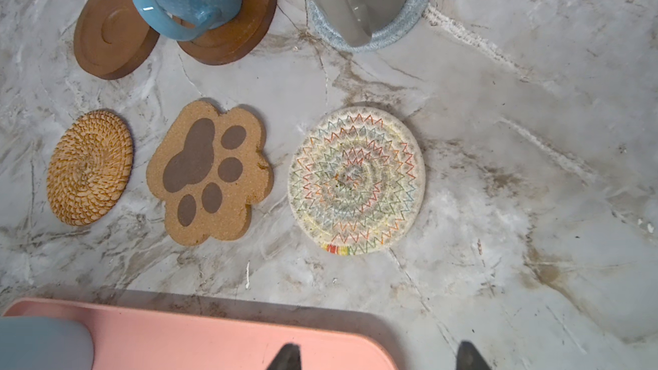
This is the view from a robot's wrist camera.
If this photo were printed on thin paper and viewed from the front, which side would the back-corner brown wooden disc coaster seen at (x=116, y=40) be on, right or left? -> left
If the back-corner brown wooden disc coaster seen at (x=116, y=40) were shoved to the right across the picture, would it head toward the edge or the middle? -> the middle
